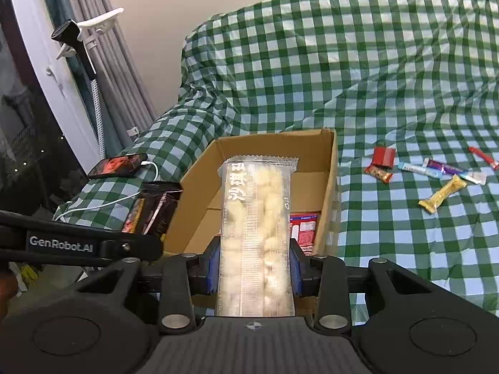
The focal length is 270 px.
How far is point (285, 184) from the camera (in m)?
0.148
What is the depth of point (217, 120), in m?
0.806
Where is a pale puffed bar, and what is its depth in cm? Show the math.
Location: (255, 235)
Edge pixels: (220, 236), (289, 236)
Size in pixels = 289 - 220 = 69 px
Actual size ≈ 3.4 cm
Distance = focal length × actual size / size in pixels = 270 × 3.4 / 69 = 13.3 cm
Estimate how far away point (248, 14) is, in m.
0.721
